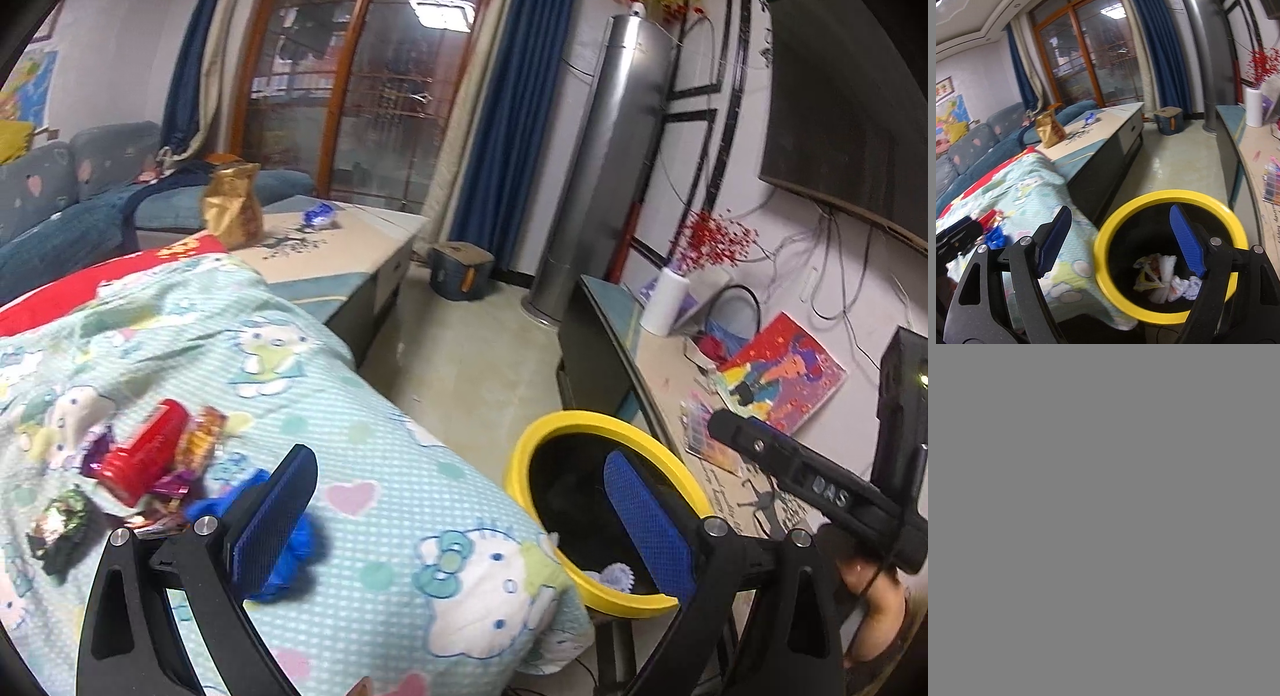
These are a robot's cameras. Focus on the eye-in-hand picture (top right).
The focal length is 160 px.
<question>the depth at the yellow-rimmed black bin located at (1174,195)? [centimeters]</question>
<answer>Approx. 32.9 cm.</answer>
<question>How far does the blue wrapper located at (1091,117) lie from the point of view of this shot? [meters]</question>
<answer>Approx. 1.282 m.</answer>
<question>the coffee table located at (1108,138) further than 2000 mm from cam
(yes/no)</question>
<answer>No.</answer>
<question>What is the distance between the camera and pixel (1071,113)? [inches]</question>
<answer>Approx. 76.1 in.</answer>
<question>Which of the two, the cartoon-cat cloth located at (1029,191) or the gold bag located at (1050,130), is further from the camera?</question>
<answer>The gold bag.</answer>
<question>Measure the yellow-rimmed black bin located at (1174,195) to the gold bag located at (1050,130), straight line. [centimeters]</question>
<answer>Approx. 100.6 cm.</answer>
